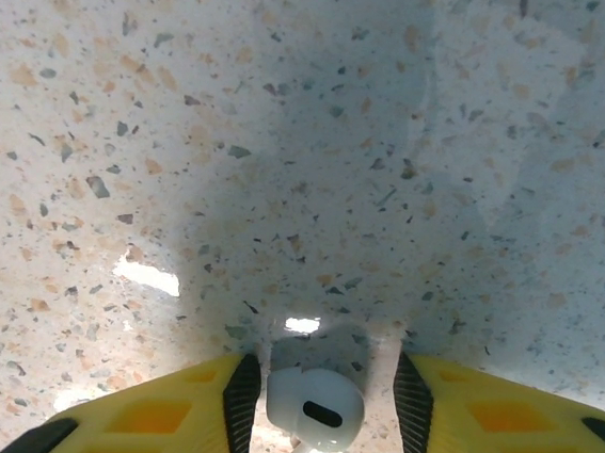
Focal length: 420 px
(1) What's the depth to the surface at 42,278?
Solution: Estimated at 0.089 m.
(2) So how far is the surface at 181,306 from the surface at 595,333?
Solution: roughly 0.087 m
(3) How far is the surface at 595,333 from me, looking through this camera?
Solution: Looks like 0.084 m.
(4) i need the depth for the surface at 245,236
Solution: Looks like 0.082 m.
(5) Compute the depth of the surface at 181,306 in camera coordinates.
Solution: It's 0.089 m away.
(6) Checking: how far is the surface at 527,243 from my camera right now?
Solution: Close to 0.078 m.
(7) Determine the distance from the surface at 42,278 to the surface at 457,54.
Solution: 0.091 m or so.
